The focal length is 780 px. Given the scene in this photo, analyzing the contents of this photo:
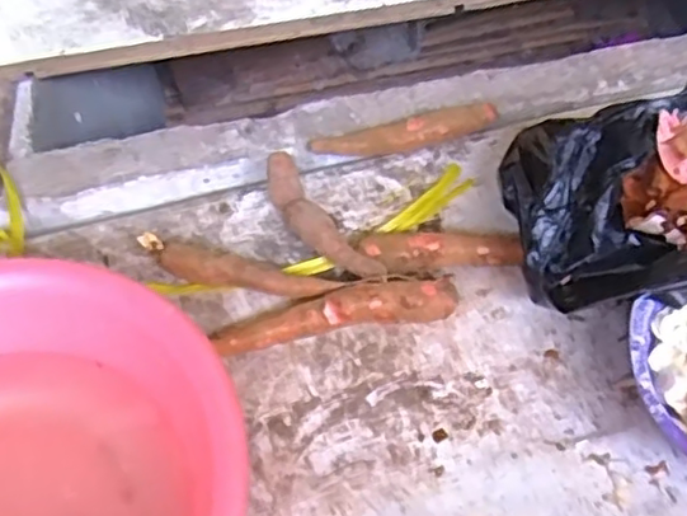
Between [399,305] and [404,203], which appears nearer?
[399,305]

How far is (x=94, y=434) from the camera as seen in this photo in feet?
2.094

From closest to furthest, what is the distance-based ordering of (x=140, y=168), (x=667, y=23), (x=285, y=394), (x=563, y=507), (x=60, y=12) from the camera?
(x=563, y=507) → (x=285, y=394) → (x=140, y=168) → (x=60, y=12) → (x=667, y=23)

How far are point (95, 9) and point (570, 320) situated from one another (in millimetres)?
676

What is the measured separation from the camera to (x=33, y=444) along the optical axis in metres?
0.649

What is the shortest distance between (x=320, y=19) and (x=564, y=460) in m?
0.584

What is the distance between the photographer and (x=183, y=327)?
1.900 ft

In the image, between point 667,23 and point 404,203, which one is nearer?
point 404,203

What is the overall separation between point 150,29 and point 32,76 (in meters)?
0.150

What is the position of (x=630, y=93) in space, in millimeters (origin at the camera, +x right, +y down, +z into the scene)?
(322, -184, 856)

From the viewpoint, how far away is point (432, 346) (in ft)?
2.216

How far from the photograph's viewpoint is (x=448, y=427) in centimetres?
62.6

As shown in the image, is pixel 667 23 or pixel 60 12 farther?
pixel 667 23

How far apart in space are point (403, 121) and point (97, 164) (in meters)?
0.334

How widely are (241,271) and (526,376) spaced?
272mm

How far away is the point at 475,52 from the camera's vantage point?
1.819m

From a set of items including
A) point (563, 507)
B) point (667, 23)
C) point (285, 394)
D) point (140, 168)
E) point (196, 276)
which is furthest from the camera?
point (667, 23)

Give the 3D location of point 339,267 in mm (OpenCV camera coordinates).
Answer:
(-3, 9, 727)

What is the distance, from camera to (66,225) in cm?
85.7

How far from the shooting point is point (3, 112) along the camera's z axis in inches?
35.47

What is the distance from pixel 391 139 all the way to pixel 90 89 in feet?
1.864

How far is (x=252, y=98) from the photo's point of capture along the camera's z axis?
69.72 inches

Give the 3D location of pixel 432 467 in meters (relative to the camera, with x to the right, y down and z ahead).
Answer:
(0.070, 0.163, 0.604)
